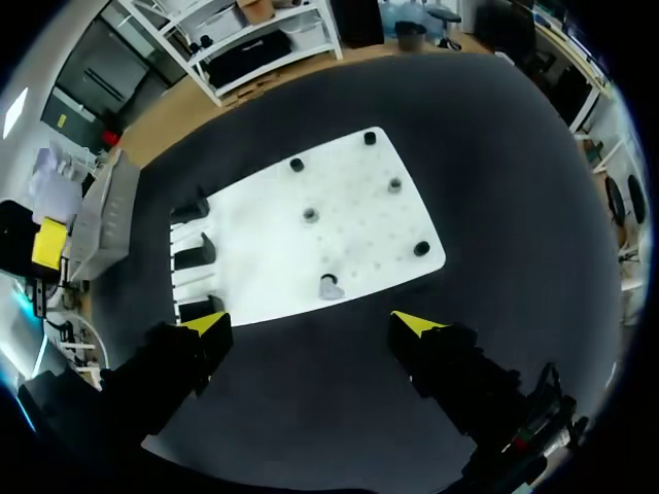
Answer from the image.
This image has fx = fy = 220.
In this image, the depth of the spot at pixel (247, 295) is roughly 20 cm.
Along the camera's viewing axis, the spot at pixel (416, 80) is 22 cm out.
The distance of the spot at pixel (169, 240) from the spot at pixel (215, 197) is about 10 cm.
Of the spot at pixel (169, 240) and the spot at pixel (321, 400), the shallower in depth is the spot at pixel (321, 400).
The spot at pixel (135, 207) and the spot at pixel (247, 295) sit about 35 cm from each other.
